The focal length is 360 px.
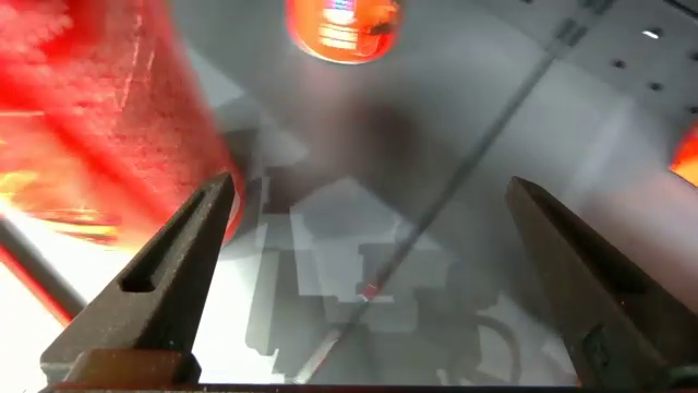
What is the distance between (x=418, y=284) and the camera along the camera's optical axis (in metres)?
0.184

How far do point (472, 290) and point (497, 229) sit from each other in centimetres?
4.0

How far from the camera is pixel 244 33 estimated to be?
0.230 m

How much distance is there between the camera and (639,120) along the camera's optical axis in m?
0.239

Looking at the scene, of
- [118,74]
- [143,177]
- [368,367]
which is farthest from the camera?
[368,367]

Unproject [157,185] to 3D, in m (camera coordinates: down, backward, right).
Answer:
(-0.003, -0.103, -0.055)

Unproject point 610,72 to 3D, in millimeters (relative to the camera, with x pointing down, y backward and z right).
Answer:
(-82, -235, 177)

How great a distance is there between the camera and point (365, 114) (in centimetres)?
22.2

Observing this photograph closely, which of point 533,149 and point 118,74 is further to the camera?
point 533,149

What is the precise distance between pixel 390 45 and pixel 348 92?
4.7cm

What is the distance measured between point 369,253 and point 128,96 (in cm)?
13.6

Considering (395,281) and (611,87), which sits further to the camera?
(611,87)

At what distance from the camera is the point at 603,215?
0.709 feet

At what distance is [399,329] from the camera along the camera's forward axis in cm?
17.4

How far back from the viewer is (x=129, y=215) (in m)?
0.107

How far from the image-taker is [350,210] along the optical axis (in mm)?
195

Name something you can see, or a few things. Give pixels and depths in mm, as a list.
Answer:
- blurred red can (75,130): 72 mm

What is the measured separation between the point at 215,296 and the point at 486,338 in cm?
13.5
